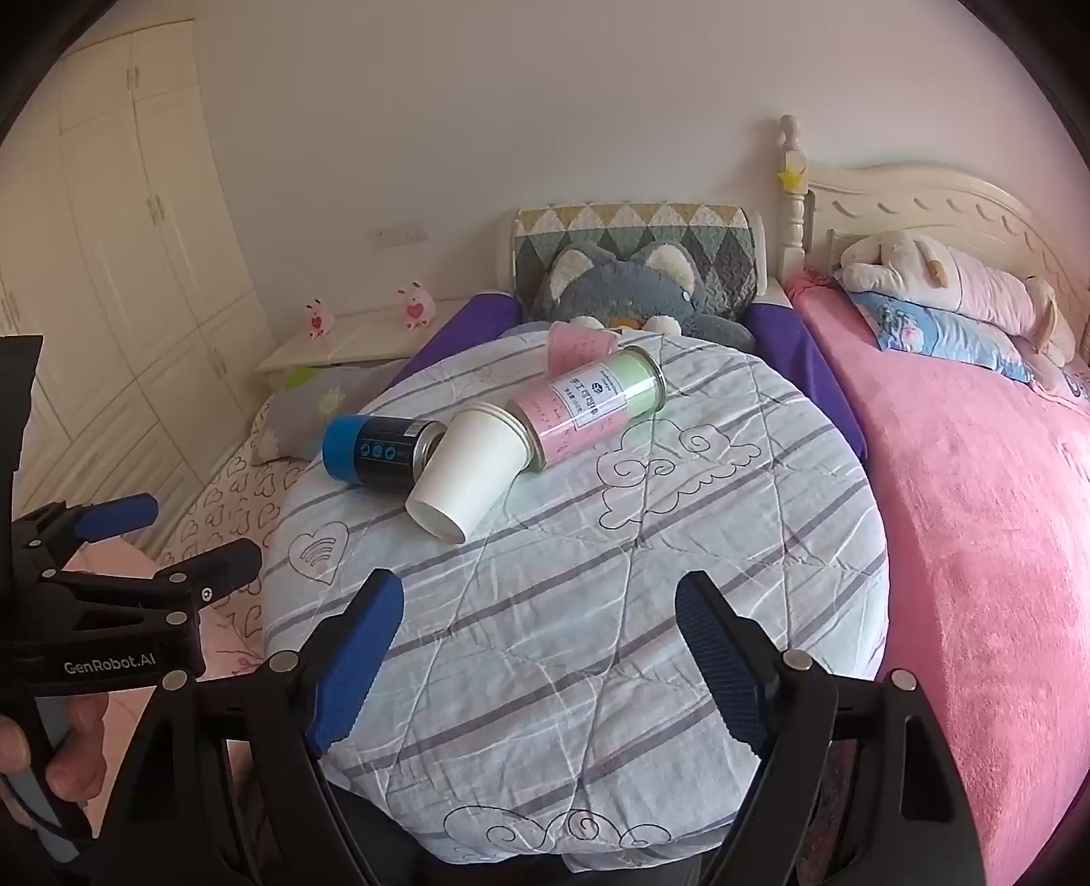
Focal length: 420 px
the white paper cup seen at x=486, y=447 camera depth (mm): 312
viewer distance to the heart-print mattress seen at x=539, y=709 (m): 0.213
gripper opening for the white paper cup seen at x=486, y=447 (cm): 6.0
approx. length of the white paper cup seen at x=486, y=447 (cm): 10.8
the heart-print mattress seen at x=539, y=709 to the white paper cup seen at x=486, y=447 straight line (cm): 18.6
